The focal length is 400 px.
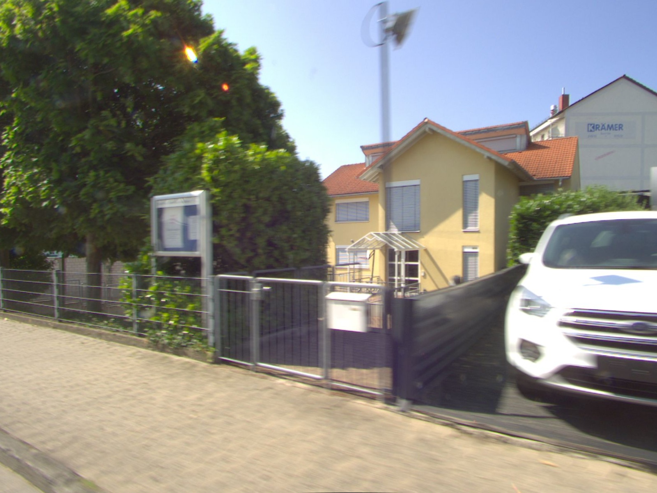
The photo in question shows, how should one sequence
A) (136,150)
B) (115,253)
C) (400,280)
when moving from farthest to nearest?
(400,280), (115,253), (136,150)

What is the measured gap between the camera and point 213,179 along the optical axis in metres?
5.37

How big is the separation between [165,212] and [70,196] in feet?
8.73

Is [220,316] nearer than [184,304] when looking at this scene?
Yes

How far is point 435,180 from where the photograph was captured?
63.4 feet

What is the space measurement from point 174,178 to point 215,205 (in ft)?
3.15

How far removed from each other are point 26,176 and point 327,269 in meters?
5.84

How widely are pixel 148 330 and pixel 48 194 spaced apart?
312cm

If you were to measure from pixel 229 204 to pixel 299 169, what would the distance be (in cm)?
155

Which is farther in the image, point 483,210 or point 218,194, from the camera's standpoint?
point 483,210

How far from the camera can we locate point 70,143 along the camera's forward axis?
725 centimetres

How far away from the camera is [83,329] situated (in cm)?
671

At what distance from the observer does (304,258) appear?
6.41m

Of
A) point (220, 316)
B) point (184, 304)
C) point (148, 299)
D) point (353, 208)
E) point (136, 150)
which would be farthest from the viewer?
point (353, 208)

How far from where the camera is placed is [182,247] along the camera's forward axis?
5.48 metres

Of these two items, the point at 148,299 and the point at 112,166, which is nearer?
the point at 148,299

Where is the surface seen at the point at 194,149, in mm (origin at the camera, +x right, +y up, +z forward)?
(-1854, 1294, 5736)

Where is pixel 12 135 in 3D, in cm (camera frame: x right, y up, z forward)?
(-564, 190, 757)

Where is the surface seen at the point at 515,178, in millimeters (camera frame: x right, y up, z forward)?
(10246, 3558, 21609)

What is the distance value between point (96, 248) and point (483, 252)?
15242mm

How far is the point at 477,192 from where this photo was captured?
60.0 ft

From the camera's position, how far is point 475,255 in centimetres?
1833

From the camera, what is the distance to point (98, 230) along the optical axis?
7.55 meters
